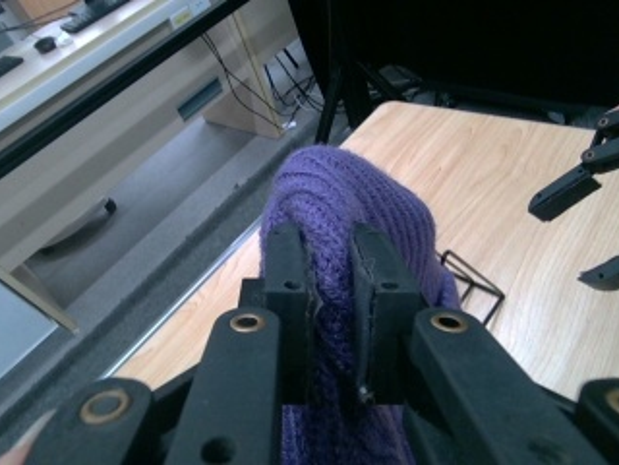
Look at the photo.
Depth reading at the knit at <354, 206>? Roughly is fine.
Answer:
Roughly 0.12 m.
Which has the larger distance to the camera, the spot at <430, 316> or the spot at <176, 247>?
Answer:
The more distant is the spot at <176, 247>.
Work out how much farther the spot at <277, 101> lies from the camera than the spot at <176, 124> does. Roughly is fine.
Answer:
Estimated 0.59 m.
The spot at <581, 349> vs the spot at <45, 196>: is the first one farther from the camera? Write 1 for yes and 0 for no.
Answer:
0
